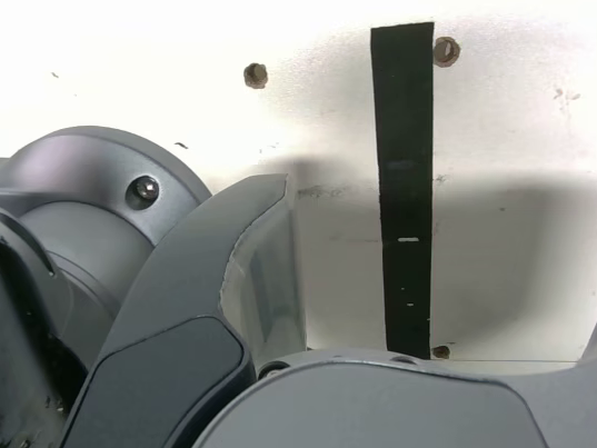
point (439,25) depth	13.7 cm
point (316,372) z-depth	6.1 cm
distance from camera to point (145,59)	15.3 cm
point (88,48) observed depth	15.3 cm
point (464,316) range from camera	19.4 cm
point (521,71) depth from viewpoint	14.1 cm
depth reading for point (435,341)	20.3 cm
